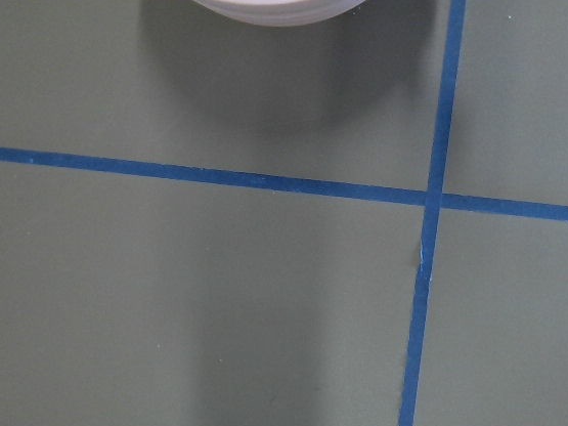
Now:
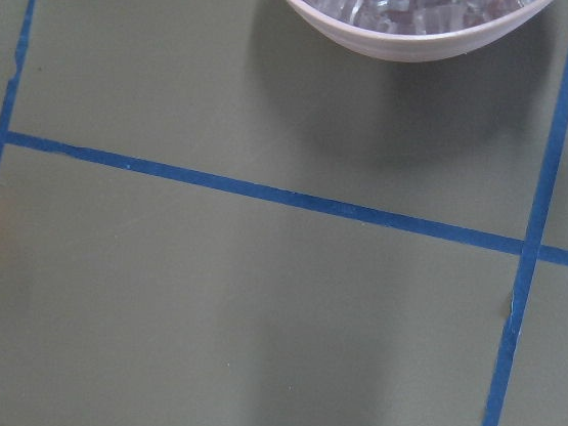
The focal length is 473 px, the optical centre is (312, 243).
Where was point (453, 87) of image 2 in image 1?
[345, 48]
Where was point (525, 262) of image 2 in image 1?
[429, 212]
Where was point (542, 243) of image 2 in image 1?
[443, 191]
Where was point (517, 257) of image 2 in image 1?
[421, 208]
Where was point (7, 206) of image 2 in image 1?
out of view
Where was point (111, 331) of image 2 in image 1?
[37, 328]
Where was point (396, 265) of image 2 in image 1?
[310, 229]
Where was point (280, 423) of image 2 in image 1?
[217, 395]
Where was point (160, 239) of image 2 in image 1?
[74, 230]
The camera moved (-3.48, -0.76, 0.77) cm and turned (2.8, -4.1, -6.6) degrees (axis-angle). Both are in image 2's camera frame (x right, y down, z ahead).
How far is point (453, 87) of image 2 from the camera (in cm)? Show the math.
In image 1: (345, 48)
Lens distortion: small
Corrected for the turn = (345, 48) rotated by (-2.8, 4.1, 6.6) degrees = (399, 80)
Disparity in x = 399 − 453 = -54 px
Pixels from centre = 399 − 312 = 87 px
Depth = (focal length × move right − pixels from centre × move ahead) ÷ disparity = (473 × (-3.48) − 87 × 0.77) ÷ (-54) = (-1646.04 − 66.99) ÷ (-54) = -1713.03 ÷ (-54) = 31.7 cm
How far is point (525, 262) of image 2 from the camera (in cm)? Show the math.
In image 1: (429, 212)
Lens distortion: small
Corrected for the turn = (429, 212) rotated by (-2.8, 4.1, 6.6) degrees = (467, 251)
Disparity in x = 467 − 525 = -58 px
Pixels from centre = 467 − 312 = 155 px
Depth = (focal length × move right − pixels from centre × move ahead) ÷ disparity = (473 × (-3.48) − 155 × 0.77) ÷ (-58) = (-1646.04 − 119.35) ÷ (-58) = -1765.39 ÷ (-58) = 30.4 cm
